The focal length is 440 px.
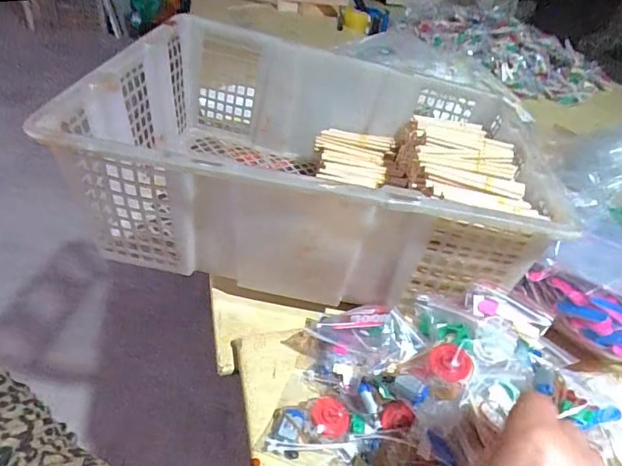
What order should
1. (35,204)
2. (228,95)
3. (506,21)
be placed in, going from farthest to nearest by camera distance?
1. (35,204)
2. (506,21)
3. (228,95)

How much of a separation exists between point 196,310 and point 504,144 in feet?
3.228

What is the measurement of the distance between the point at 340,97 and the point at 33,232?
1248 mm

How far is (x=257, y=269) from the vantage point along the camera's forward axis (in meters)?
0.465

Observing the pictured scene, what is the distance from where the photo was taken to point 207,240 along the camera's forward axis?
444 millimetres

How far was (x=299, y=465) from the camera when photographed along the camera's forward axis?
359 millimetres

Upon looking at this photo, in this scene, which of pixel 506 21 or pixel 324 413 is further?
pixel 506 21

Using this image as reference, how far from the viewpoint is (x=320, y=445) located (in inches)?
14.35

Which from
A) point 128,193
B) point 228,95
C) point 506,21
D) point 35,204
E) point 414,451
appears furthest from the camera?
point 35,204

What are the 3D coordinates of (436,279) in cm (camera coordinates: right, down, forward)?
(12.4, 4.6, 43.5)

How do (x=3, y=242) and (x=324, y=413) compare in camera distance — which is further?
(x=3, y=242)

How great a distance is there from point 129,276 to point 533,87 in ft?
4.035

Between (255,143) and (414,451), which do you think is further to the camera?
(255,143)

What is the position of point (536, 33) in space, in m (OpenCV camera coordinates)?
(0.664, -0.587, 1.298)

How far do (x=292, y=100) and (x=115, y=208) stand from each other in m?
0.432

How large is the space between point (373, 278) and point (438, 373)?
0.397 ft

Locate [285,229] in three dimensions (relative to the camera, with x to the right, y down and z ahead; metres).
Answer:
(-0.024, -0.004, 0.410)

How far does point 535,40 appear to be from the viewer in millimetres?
1272

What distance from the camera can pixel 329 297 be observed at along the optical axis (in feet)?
1.568

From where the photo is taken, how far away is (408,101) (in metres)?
0.687

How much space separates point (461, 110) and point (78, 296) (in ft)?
4.217

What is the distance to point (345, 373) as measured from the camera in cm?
40.6

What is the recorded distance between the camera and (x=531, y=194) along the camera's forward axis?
0.442 meters
